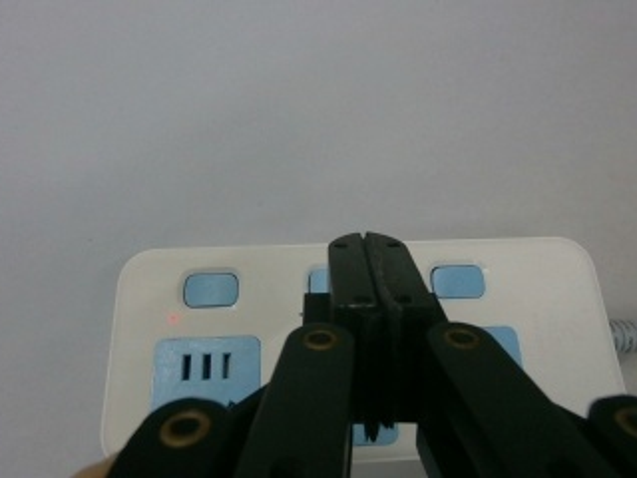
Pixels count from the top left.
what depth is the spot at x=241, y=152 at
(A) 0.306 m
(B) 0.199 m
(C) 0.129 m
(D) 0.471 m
(B)
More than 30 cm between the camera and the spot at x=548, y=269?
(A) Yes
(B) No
(B)
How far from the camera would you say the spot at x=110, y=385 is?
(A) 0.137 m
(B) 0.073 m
(A)
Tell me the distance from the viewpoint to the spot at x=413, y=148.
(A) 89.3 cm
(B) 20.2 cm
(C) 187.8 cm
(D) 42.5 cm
(B)
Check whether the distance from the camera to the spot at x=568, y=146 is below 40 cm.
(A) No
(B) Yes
(B)
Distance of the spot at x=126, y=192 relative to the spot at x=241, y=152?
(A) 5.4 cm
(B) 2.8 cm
(A)
